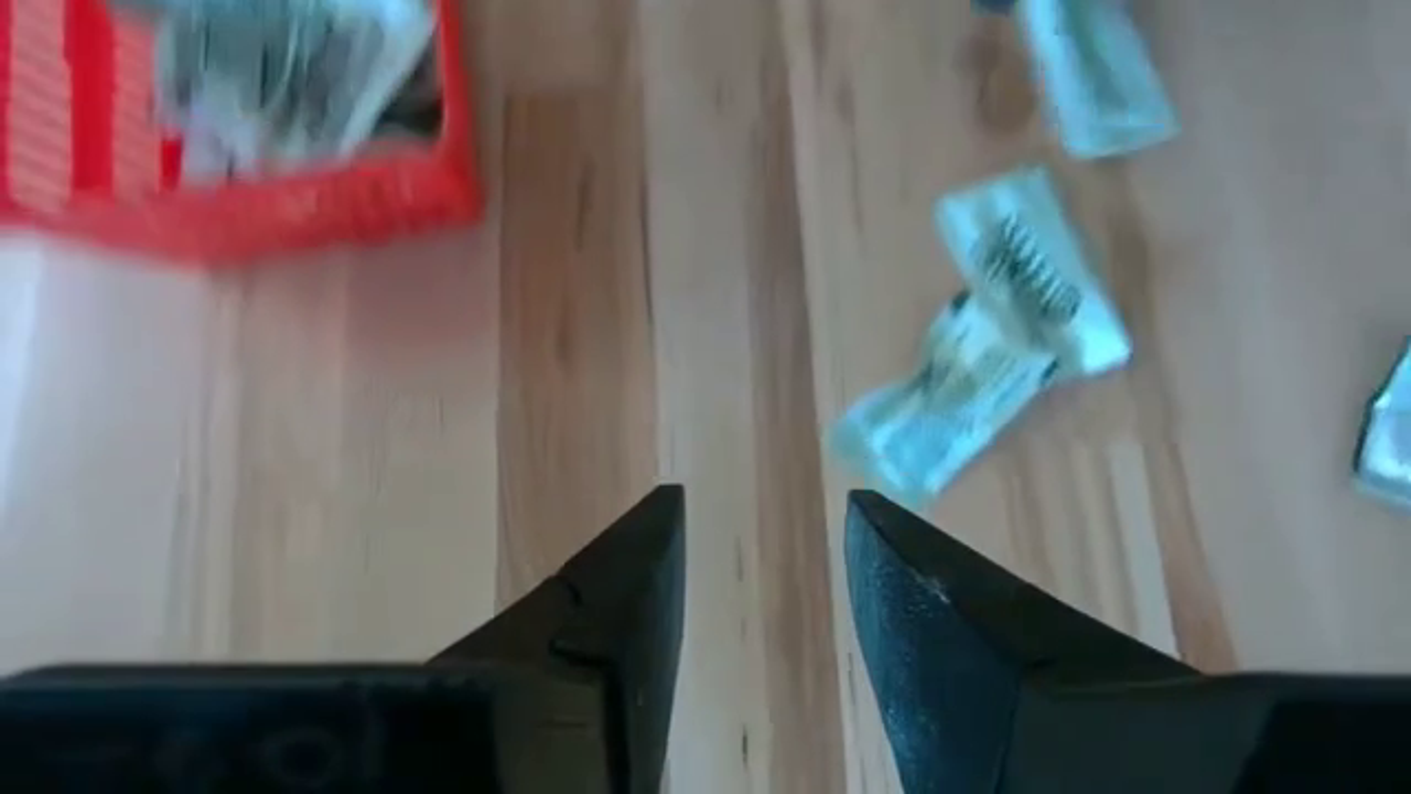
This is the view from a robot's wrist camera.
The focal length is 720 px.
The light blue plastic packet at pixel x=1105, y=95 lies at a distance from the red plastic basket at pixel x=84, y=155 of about 28.1 cm.
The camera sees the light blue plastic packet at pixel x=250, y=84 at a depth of 18.8 cm.
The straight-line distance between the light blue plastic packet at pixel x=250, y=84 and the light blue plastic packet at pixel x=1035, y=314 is 22.1 cm.
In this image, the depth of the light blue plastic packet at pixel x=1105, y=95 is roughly 21.2 cm.
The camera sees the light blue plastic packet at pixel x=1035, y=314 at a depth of 19.7 cm.
